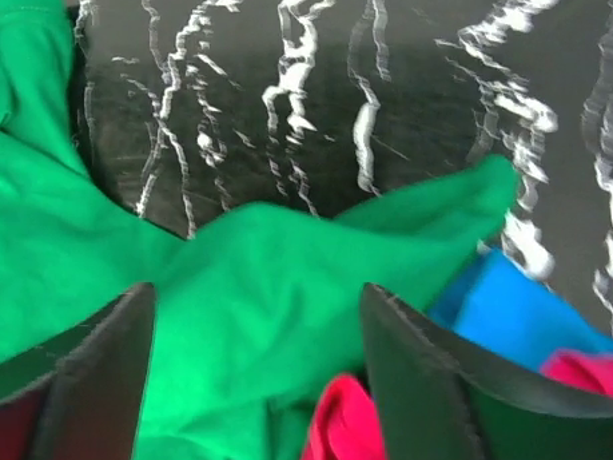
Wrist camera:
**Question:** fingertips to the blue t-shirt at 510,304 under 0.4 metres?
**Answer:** yes

